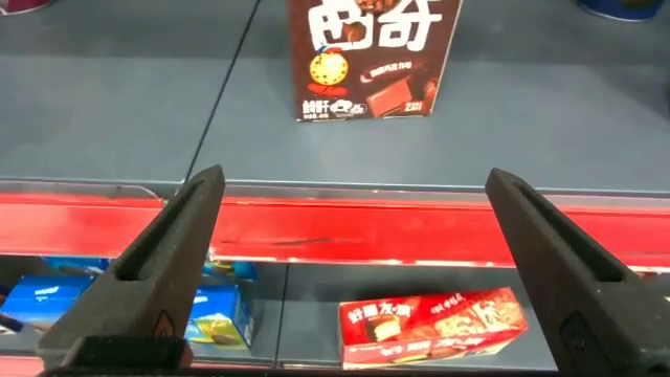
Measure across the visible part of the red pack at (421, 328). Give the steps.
Real size ≈ 25.0 cm
Endpoints: (341, 336), (525, 318)
Size in pixels = √((525 - 341)² + (336 - 318)²) = 185 px
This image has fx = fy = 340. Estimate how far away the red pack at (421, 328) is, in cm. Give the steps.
Depth = focal length × real size / size in pixels = 340 × 25.0 / 185 = 45.9 cm
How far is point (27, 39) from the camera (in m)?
0.299
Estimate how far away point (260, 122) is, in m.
0.239
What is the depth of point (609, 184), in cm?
20.9
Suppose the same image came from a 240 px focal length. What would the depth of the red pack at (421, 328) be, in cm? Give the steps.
Depth = focal length × real size / size in pixels = 240 × 25.0 / 185 = 32.4 cm
